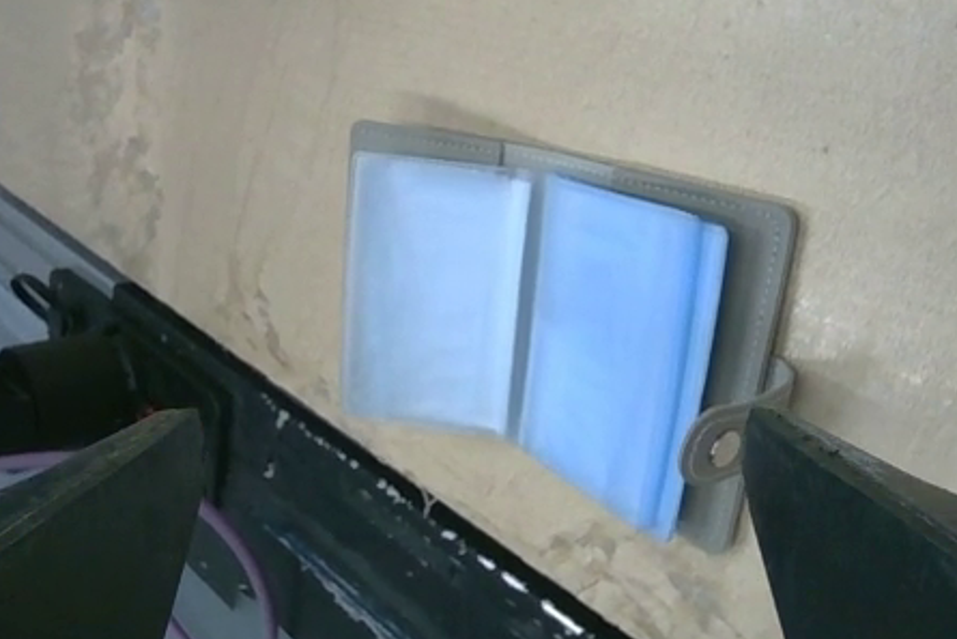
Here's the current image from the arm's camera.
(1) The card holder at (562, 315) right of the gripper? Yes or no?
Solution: yes
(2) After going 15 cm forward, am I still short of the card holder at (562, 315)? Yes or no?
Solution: no
